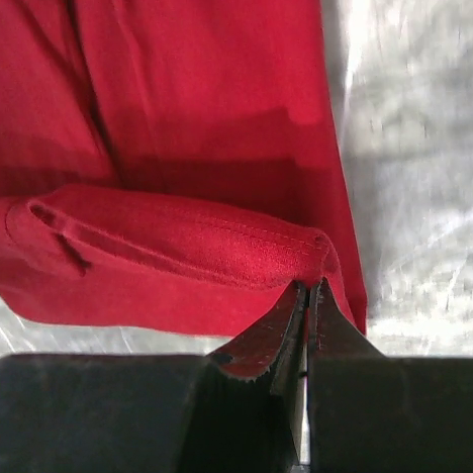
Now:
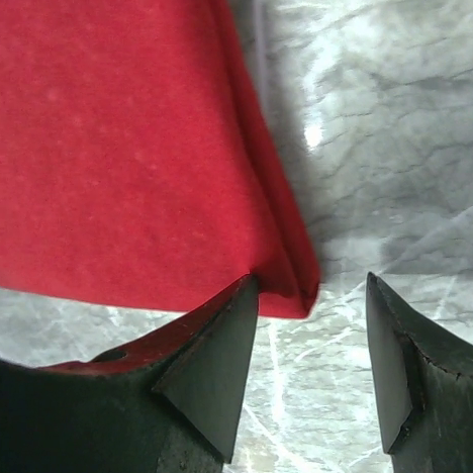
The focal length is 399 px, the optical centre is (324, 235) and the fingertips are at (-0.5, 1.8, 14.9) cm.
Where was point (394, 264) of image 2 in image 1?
[423, 250]
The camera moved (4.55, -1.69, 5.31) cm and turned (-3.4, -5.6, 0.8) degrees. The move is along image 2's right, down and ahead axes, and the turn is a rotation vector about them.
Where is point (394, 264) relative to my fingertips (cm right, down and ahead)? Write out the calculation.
Match in image 1: (423, 250)
Lens distortion: small
Corrected for the turn = (423, 250) rotated by (3.4, 5.6, -0.8) degrees = (466, 225)
Disparity in x = 466 - 394 = 72 px
Pixels from centre = 466 - 324 = 142 px
Depth = (focal length * move right - pixels from centre * move ahead) / disparity = (399 * 4.55 - 142 * 5.31) / 72 = (1815.45 - 754.02) / 72 = 1061.43 / 72 = 14.7 cm
Right of the camera = (x - centre x) * depth / focal length = (394 - 324) * 14.7 / 399 = 2.6 cm
Down from the camera = (y - centre y) * depth / focal length = (264 - 235) * 14.7 / 399 = 1.1 cm
Offset = (right, down, depth) - fingertips = (2.6, 1.1, 14.7) - (-0.5, 1.8, 14.9) = (3.1, -0.7, -0.2) cm
Would the fingertips close on that exact spot? maybe
